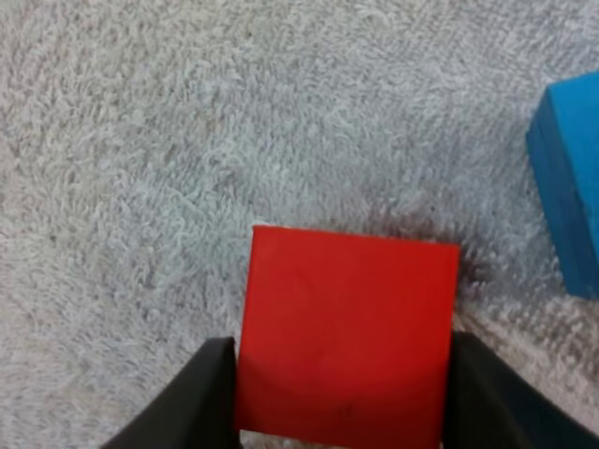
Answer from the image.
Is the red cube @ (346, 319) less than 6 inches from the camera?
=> Yes.
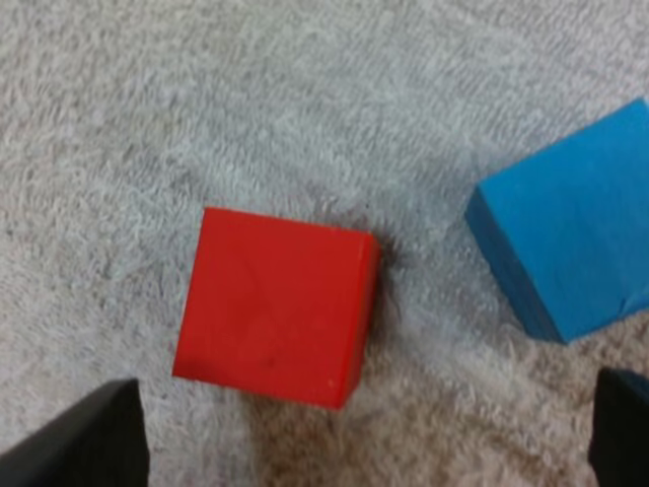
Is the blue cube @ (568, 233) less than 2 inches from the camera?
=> No.
